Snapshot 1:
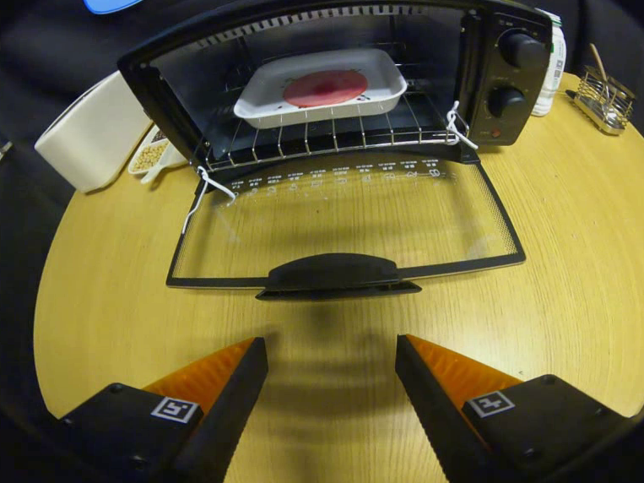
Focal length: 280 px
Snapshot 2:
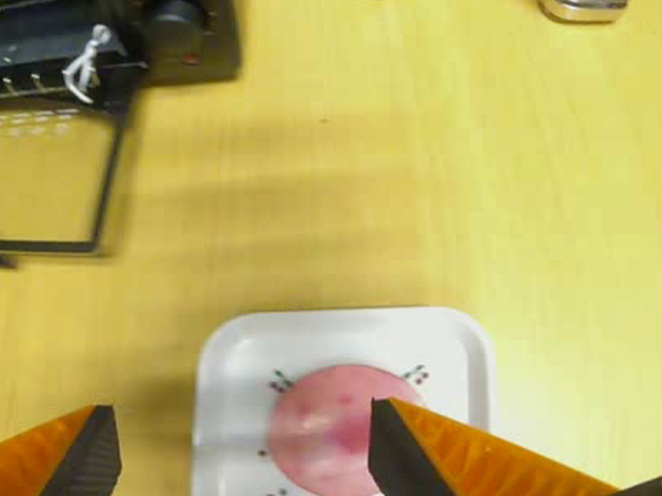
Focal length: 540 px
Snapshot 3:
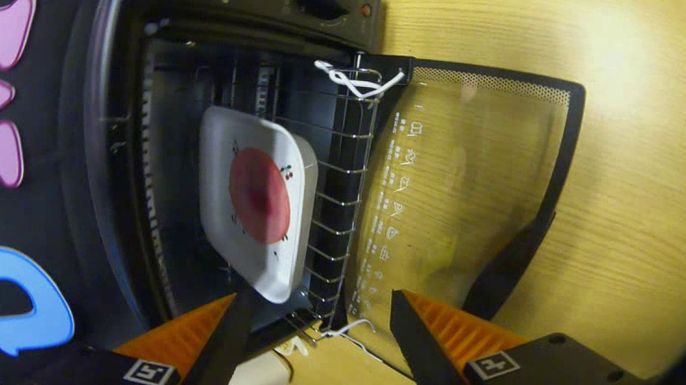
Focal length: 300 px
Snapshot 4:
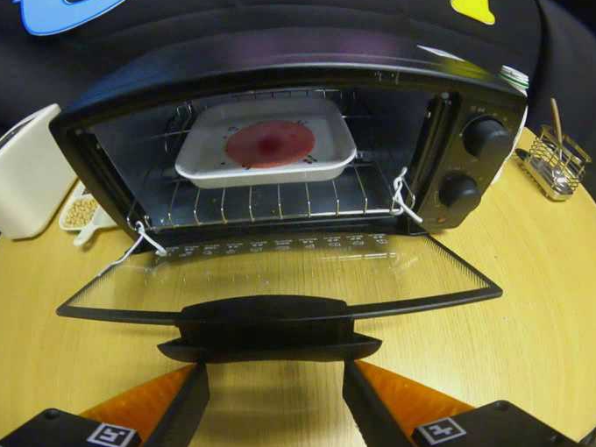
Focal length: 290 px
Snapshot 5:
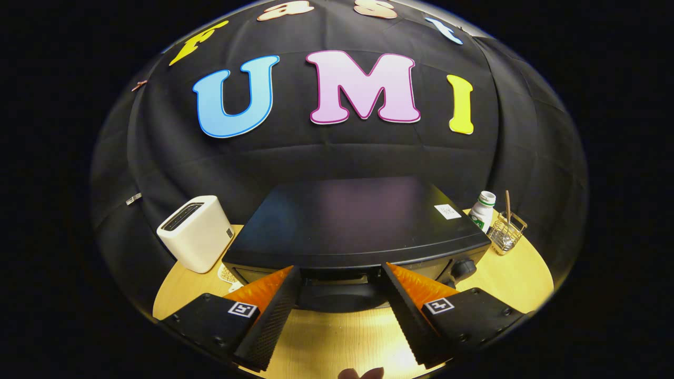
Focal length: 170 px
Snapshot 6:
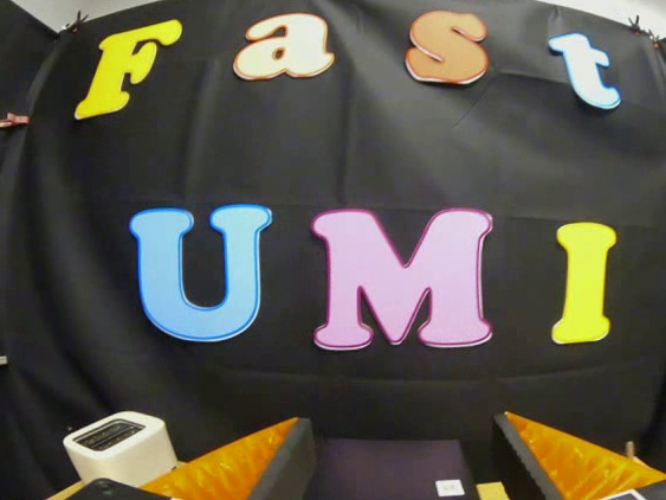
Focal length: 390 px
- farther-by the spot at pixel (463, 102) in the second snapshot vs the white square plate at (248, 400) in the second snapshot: 57mm.
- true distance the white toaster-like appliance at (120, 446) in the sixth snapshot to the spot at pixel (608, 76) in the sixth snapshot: 1444mm.
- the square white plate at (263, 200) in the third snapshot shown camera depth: 212mm.
